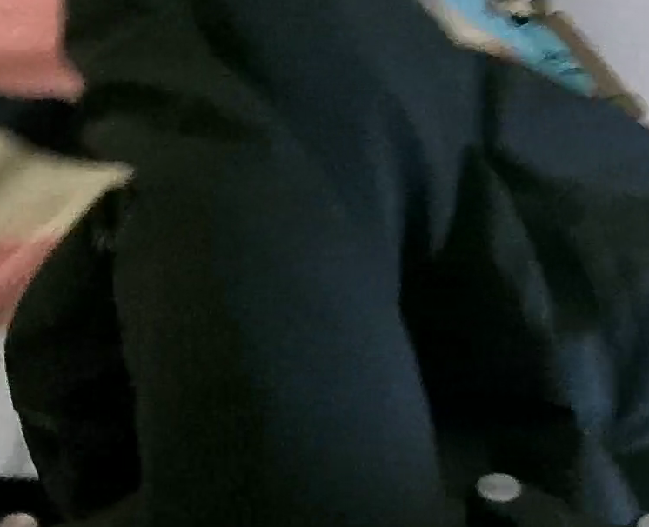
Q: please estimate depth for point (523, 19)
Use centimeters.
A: 117.8 centimeters
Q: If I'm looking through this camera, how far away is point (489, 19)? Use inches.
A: 39.4 inches
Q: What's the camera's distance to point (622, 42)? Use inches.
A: 44.9 inches
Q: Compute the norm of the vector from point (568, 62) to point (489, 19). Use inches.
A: 10.8 inches
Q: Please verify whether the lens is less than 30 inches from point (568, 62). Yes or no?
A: no
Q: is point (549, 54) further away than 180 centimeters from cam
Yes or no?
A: no
